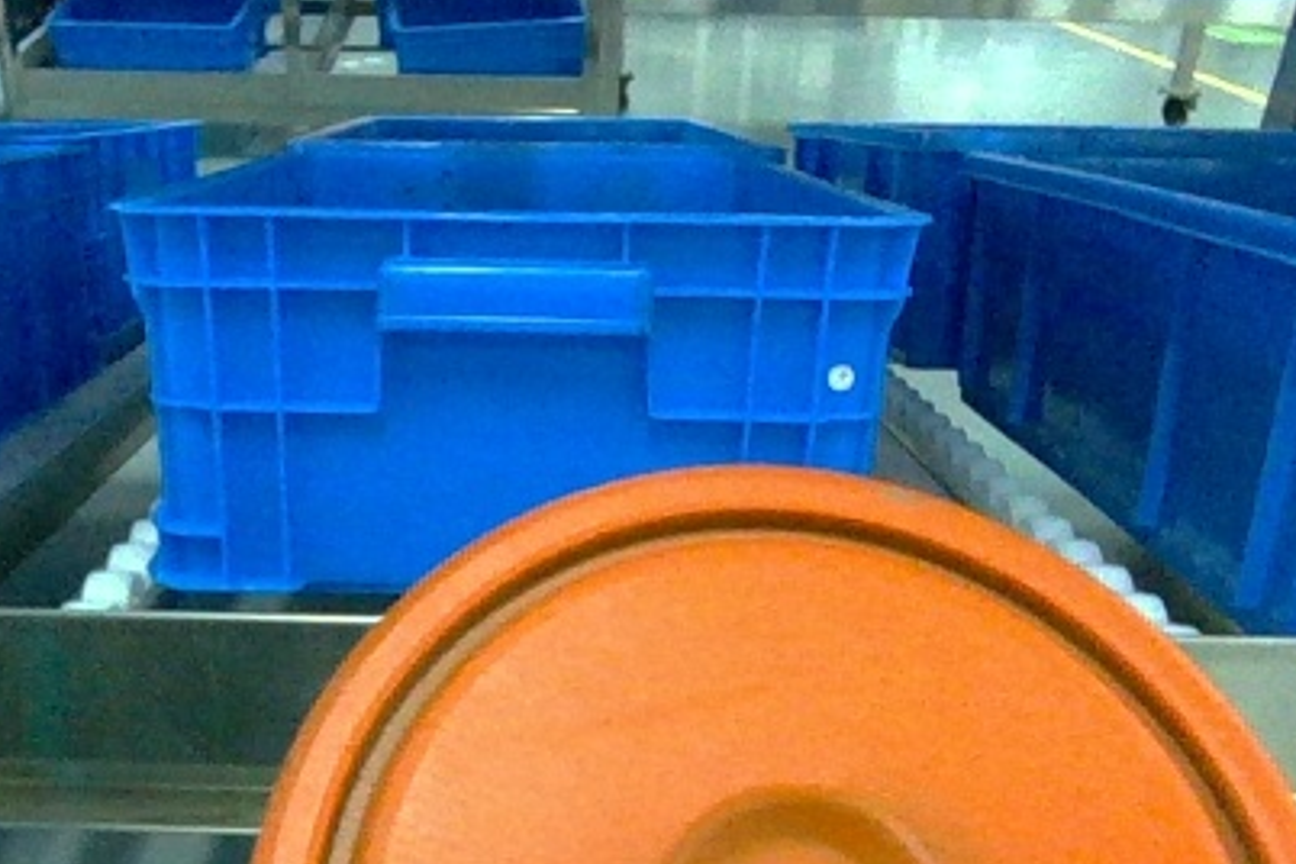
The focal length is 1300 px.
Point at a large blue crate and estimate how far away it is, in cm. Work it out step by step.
Pixel: (414, 343)
Edge pixels: (156, 365), (881, 365)
Apparent span = 881 - 156 = 725 px
Physical span: about 29.1 cm
Depth = focal length * physical span / apparent span = 1300 * 29.1 / 725 = 52.2 cm
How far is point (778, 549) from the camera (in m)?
0.07
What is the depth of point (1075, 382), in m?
0.73
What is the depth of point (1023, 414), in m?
0.80
